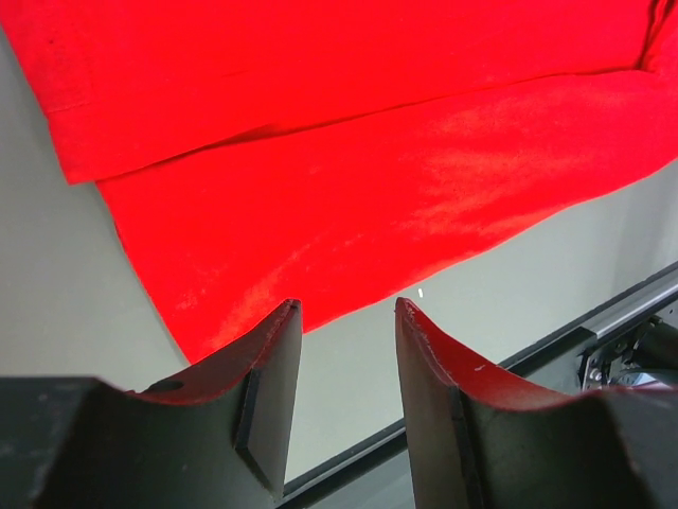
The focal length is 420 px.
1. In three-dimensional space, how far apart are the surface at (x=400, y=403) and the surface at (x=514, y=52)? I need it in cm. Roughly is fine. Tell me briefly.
About 27 cm.
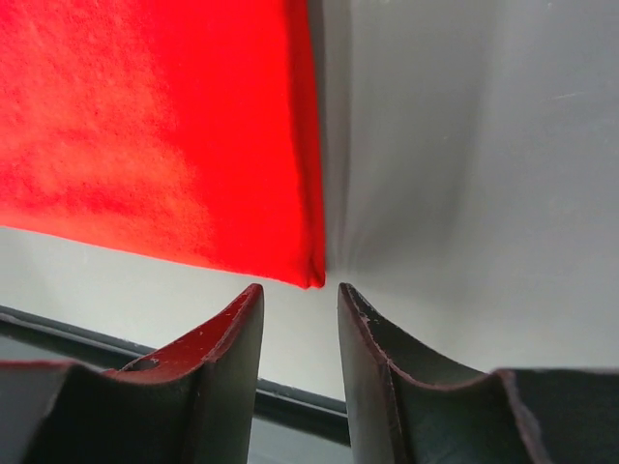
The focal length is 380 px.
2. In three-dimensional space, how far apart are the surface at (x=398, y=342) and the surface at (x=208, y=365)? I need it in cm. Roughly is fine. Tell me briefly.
About 4 cm.
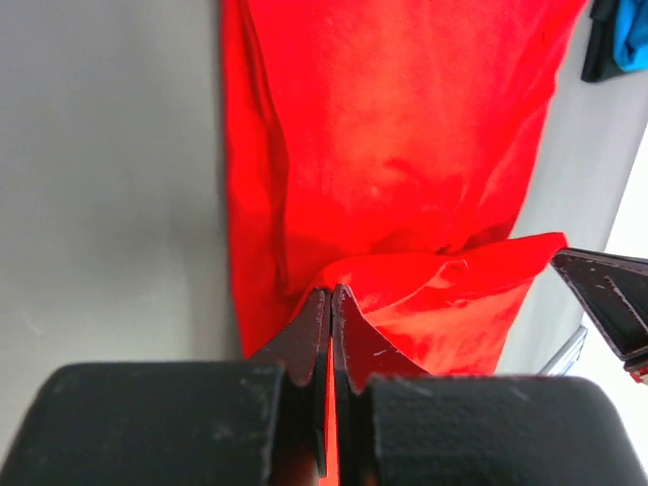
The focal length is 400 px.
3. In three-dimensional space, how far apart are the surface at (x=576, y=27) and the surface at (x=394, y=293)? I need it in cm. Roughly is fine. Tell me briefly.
About 26 cm.
